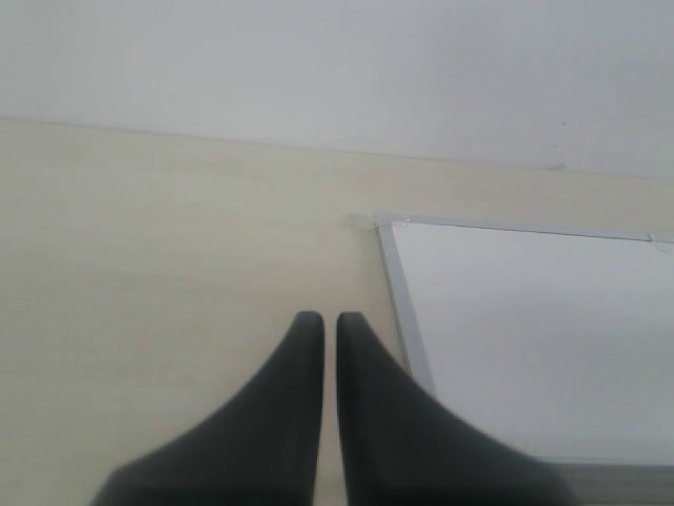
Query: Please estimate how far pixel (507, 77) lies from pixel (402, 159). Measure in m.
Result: Approximately 0.161 m.
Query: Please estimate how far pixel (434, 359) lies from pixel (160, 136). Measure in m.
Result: Approximately 0.461 m.
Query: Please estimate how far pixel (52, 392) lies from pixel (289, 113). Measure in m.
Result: Approximately 0.432 m.
